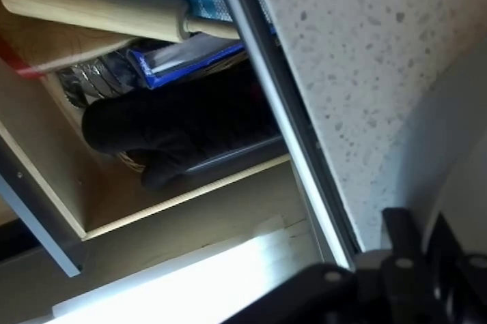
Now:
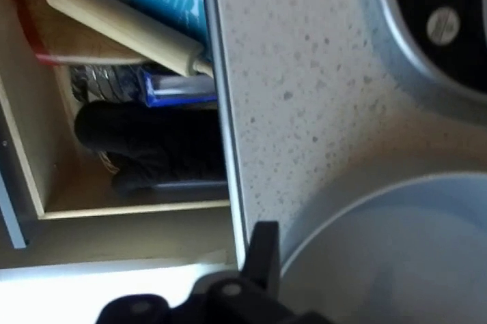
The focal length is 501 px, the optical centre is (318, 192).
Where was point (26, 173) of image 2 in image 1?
[54, 199]
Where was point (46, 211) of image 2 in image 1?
[87, 230]
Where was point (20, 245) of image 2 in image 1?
[74, 272]
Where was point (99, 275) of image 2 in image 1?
[162, 278]
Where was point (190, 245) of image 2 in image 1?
[242, 219]
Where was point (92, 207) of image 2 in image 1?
[131, 212]
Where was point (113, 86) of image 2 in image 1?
[108, 79]
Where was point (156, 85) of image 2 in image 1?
[151, 63]
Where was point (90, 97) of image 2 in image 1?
[89, 100]
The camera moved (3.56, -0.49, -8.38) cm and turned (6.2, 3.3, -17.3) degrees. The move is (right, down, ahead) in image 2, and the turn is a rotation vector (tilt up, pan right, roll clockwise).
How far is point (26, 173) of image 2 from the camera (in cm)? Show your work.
Match in image 1: (54, 199)
Lens distortion: small
Corrected for the turn = (54, 199) rotated by (-6.2, -3.3, 17.3) degrees = (19, 168)
Shift in x = 19 - 26 = -7 px, too small to triangulate
Depth by eye ≈ 84.9 cm
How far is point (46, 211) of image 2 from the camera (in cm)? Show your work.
Match in image 1: (87, 230)
Lens distortion: small
Corrected for the turn = (87, 230) rotated by (-6.2, -3.3, 17.3) degrees = (41, 208)
Shift in x = 41 - 46 = -5 px, too small to triangulate
Depth by eye ≈ 88.7 cm
